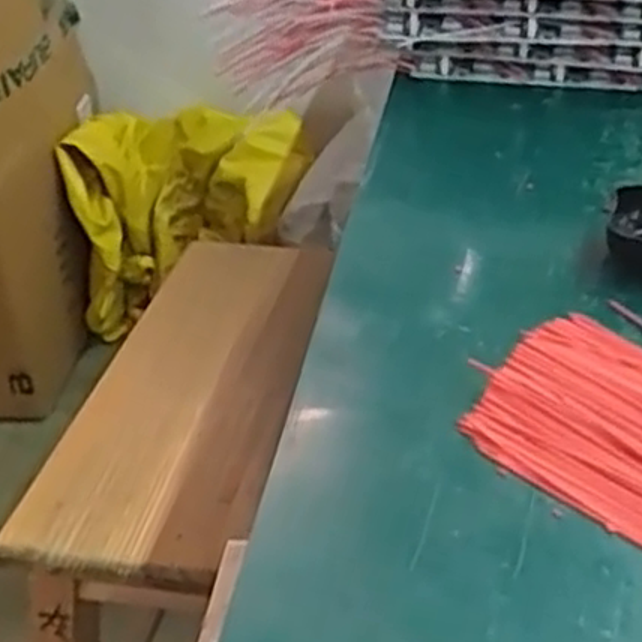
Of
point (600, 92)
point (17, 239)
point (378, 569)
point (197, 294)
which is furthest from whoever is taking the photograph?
point (17, 239)

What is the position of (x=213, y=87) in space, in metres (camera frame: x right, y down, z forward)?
(-0.148, -0.324, 1.401)

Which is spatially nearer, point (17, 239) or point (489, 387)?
point (489, 387)

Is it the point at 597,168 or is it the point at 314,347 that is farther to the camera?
the point at 597,168

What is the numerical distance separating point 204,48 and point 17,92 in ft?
0.818

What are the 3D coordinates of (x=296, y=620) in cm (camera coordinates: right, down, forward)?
(-0.8, 9.5, 32.6)

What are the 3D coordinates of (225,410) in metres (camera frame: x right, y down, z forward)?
(-0.068, 0.064, 0.734)

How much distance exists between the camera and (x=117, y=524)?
638 millimetres

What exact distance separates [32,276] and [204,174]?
0.273 metres

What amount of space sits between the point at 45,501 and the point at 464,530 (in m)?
0.399

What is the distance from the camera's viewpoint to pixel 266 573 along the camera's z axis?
0.347 m

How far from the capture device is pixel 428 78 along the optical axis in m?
0.649

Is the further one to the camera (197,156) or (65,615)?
(197,156)

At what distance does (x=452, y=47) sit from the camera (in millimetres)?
624

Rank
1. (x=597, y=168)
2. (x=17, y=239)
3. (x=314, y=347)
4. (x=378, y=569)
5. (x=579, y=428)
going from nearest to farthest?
(x=378, y=569) → (x=579, y=428) → (x=314, y=347) → (x=597, y=168) → (x=17, y=239)

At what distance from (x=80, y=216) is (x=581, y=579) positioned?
1158 millimetres

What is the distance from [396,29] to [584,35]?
11.6 centimetres

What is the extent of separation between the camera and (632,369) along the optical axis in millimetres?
392

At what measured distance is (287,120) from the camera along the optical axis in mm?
1351

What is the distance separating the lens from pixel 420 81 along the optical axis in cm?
65.3

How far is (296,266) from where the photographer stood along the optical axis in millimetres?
817

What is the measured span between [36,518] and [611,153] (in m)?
0.417

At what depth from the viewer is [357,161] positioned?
1295 millimetres
